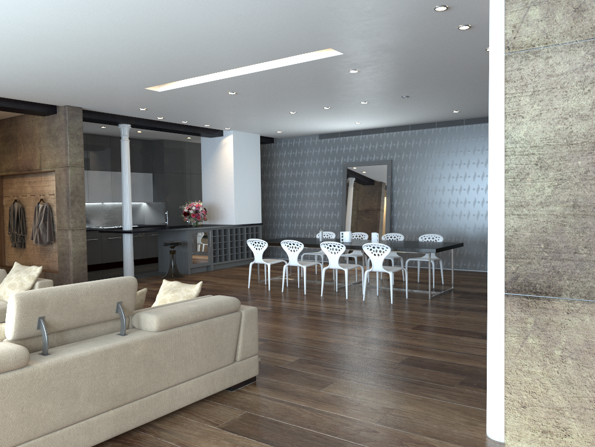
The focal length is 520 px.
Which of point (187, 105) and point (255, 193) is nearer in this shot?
point (187, 105)

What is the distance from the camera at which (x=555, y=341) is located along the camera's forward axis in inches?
83.4

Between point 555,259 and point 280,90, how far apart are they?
5.88 metres

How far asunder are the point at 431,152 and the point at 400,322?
5.60 meters

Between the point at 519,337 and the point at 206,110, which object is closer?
the point at 519,337

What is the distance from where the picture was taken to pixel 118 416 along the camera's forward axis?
121 inches

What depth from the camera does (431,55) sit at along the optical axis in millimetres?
5777

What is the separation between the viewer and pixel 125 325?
3.26 metres

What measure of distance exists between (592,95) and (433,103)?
6924 millimetres

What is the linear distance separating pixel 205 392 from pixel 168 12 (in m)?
3.05

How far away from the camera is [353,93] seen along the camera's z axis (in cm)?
776

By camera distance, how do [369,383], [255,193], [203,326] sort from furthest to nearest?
[255,193], [369,383], [203,326]

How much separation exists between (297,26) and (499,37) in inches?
88.3

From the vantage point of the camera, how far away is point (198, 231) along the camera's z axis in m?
10.7

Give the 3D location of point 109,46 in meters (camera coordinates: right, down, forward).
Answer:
(-1.89, -1.78, 5.26)

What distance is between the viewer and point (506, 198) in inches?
86.9

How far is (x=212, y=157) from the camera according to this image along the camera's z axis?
38.8 ft

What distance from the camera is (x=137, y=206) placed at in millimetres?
13092

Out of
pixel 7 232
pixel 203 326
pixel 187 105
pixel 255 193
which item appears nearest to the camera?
pixel 203 326

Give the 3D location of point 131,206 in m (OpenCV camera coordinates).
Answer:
(-3.11, -0.31, 9.79)

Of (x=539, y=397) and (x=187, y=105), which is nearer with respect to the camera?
(x=539, y=397)

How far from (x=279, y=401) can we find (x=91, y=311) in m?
1.44

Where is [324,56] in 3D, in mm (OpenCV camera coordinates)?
(298, -1846, 5808)
